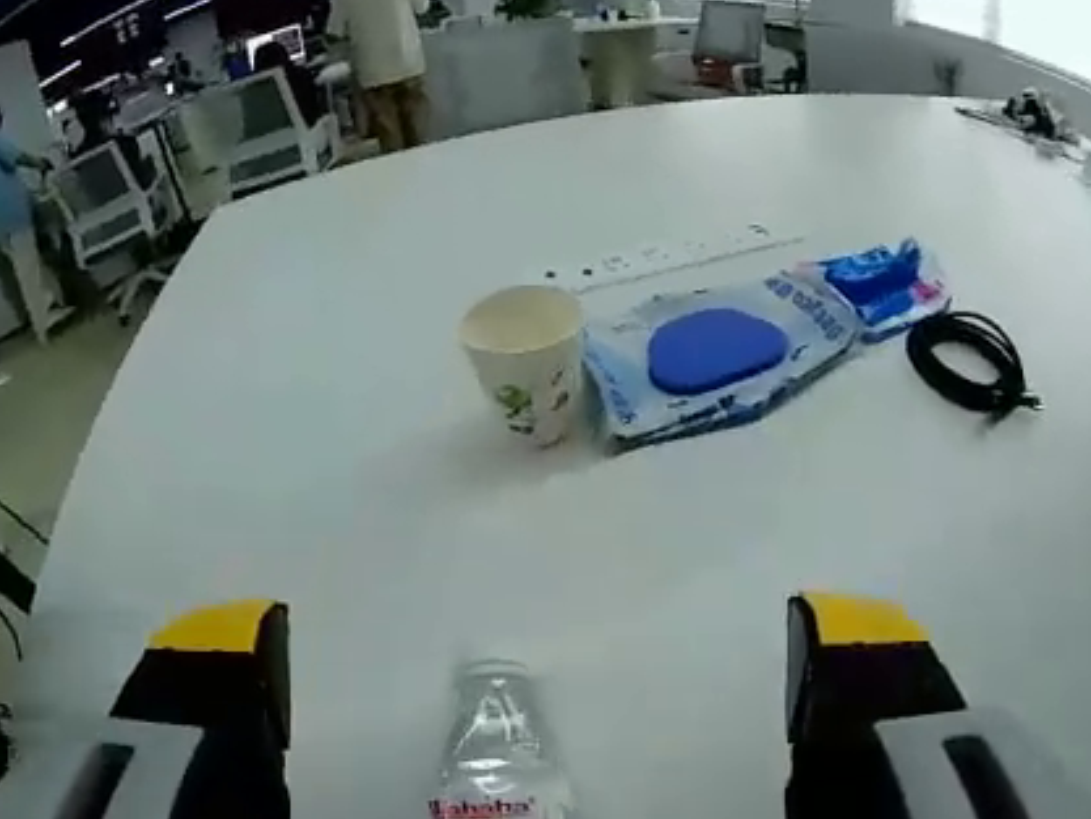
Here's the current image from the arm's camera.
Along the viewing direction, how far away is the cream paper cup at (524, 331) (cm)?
It's roughly 33.0 centimetres from the lens.
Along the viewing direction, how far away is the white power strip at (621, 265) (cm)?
It's roughly 50.2 centimetres from the lens.
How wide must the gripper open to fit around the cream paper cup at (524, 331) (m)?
roughly 0.061 metres
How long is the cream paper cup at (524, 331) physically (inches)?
I make the cream paper cup at (524, 331) about 3.5 inches.
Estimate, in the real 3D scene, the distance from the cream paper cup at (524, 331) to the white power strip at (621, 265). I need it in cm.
Somewhere around 20.4 centimetres.
